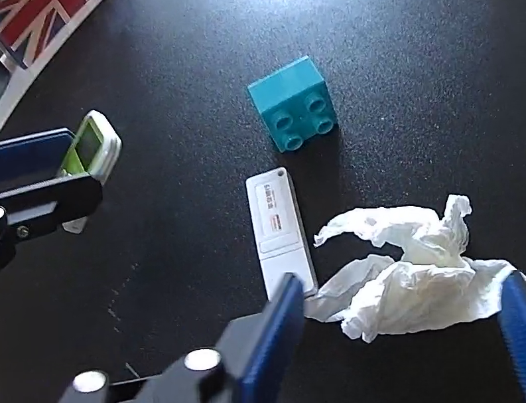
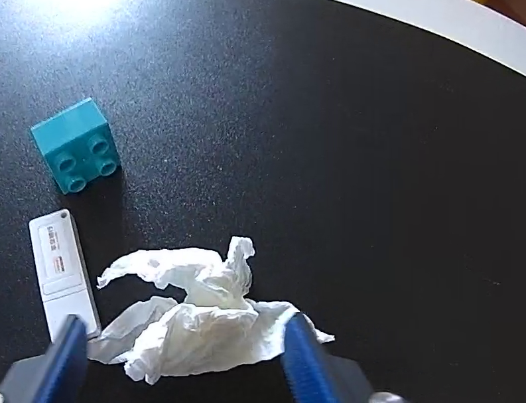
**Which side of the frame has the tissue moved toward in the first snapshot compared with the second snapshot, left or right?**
right

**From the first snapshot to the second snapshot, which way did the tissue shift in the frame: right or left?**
left

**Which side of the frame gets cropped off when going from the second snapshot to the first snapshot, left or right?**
right

